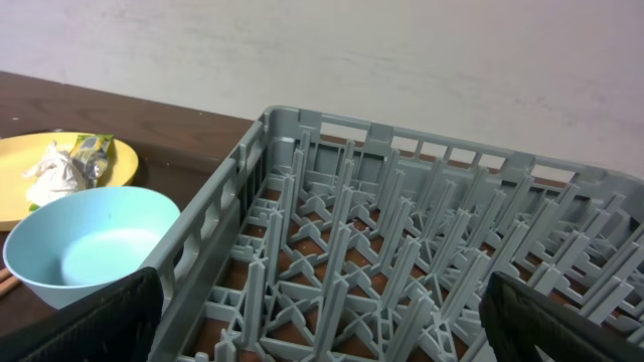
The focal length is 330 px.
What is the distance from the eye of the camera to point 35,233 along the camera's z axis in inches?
10.10

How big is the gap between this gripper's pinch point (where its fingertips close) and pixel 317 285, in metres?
0.211

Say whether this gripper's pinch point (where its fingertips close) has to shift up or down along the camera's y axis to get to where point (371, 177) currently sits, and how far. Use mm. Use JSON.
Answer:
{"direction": "up", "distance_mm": 37}

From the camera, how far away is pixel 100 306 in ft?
0.231

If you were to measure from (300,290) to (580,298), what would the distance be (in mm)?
295

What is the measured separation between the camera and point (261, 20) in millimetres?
529

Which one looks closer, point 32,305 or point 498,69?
point 32,305

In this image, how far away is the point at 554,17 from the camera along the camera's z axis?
48.7cm

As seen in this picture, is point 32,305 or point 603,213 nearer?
point 32,305

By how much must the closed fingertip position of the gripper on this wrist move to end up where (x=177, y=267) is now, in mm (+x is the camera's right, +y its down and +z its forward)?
(-90, 22, 113)

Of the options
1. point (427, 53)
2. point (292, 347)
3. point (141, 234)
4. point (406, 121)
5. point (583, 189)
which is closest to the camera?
point (292, 347)

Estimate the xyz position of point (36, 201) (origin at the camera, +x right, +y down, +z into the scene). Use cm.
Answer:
(-26.8, 2.1, 30.7)

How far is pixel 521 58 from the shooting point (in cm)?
51.7

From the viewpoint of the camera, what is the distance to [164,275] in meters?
0.194

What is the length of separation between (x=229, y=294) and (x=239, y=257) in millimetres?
47

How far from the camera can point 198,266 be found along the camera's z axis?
24.0 cm

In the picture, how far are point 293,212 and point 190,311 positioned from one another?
0.540 ft

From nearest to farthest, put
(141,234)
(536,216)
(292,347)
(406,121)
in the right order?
(292,347) → (141,234) → (536,216) → (406,121)

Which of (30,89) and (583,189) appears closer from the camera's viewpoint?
(583,189)

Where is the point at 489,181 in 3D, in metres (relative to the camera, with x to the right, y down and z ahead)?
(0.230, 0.003, 0.439)

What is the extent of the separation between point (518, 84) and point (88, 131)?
682 millimetres

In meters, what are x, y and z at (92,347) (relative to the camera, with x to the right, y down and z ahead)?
(-0.048, 0.035, 0.068)

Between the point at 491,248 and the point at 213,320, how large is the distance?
327mm

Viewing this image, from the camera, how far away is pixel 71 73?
1.996 ft

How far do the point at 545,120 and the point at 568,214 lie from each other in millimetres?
187

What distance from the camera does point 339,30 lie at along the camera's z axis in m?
0.524

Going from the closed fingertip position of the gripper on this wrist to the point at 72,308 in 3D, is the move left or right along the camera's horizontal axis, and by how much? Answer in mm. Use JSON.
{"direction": "left", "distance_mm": 51}
